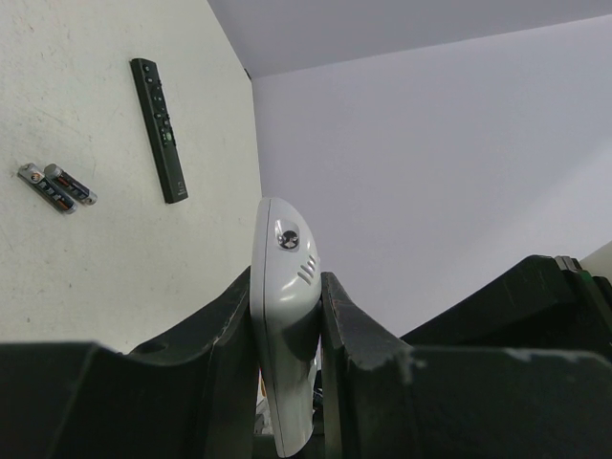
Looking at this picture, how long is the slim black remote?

15.0 centimetres

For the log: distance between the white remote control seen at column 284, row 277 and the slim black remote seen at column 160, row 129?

34.9 centimetres

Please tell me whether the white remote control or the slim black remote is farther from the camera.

the slim black remote

